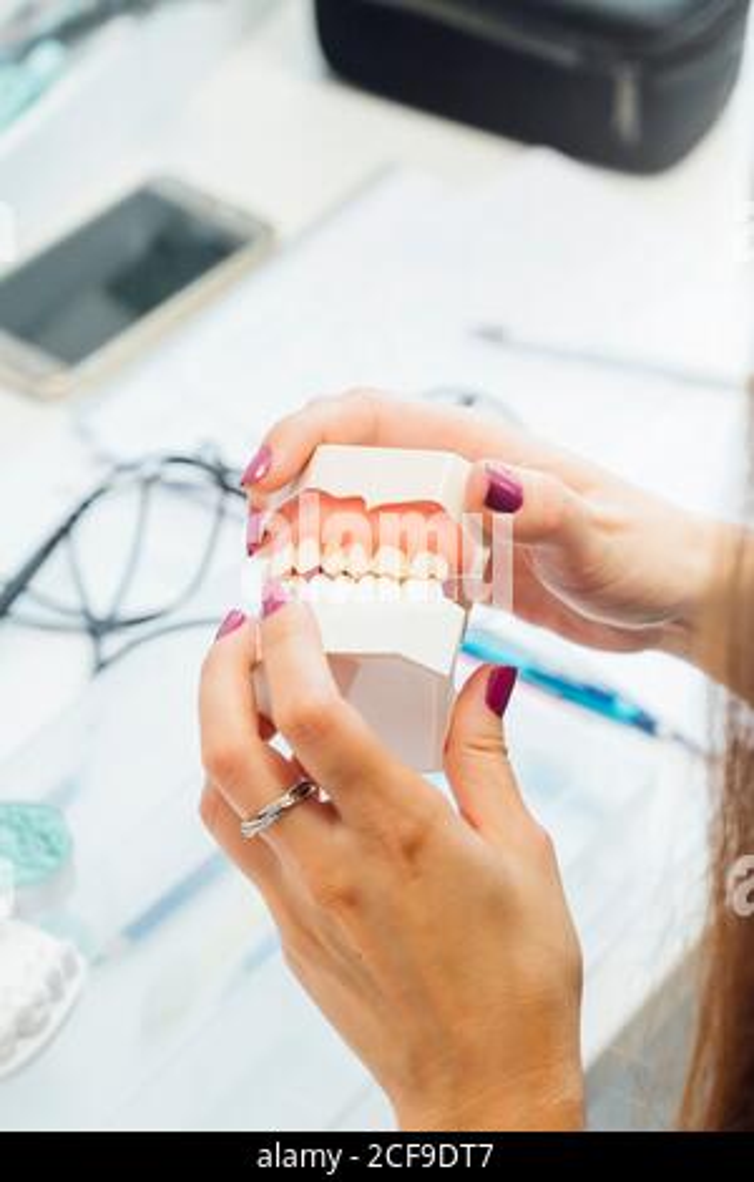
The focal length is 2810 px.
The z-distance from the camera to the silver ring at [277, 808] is 23.7 inches.
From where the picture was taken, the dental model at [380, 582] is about 24.9 inches away.
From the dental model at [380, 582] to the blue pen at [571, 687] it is 4.3 inches.
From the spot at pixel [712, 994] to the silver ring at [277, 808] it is 4.0 inches.
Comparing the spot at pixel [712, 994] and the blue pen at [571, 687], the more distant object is the blue pen at [571, 687].
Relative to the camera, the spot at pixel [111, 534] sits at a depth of 30.3 inches.
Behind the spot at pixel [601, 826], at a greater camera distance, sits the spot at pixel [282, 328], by 5.1 inches.
